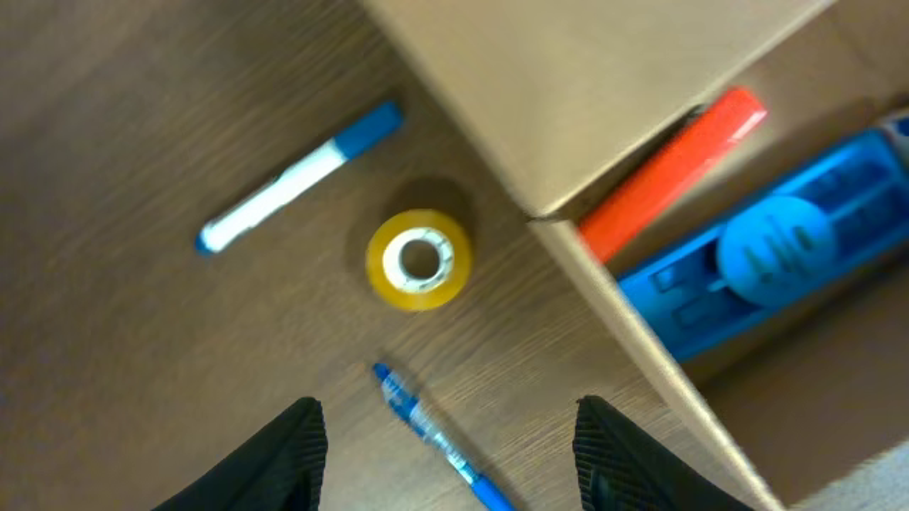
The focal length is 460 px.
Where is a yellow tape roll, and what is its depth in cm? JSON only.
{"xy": [418, 250], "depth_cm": 26.4}
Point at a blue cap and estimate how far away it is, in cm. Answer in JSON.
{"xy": [384, 119], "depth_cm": 25.1}
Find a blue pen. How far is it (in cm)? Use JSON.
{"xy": [402, 399], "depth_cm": 26.6}
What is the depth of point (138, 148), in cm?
28.0
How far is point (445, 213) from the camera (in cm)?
26.5
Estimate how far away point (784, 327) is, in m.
0.247
